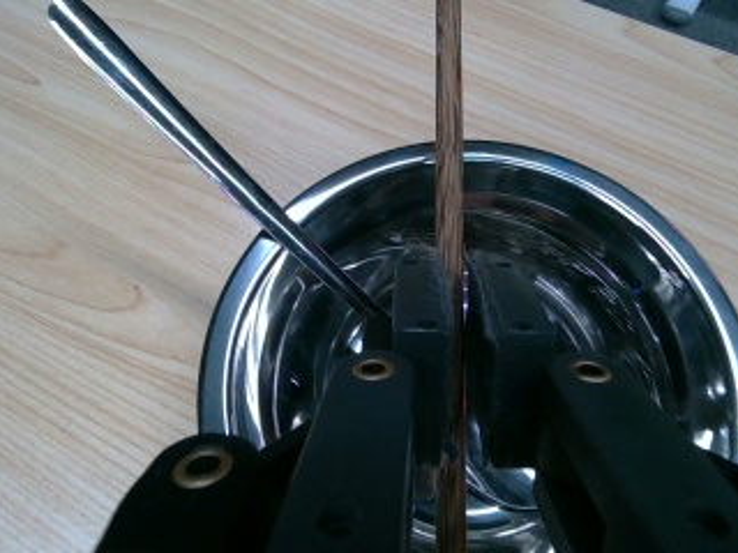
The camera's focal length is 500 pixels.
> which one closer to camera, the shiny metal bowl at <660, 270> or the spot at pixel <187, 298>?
The shiny metal bowl at <660, 270> is nearer the lens.
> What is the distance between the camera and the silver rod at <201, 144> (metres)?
0.135 m or so.
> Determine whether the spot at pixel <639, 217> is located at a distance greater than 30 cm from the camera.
No.
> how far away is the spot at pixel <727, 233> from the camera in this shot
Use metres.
It's about 0.189 m away.
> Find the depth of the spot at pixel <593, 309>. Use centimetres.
The camera is 15.3 cm from the spot at pixel <593, 309>.
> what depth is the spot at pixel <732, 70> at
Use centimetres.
22.6 cm.
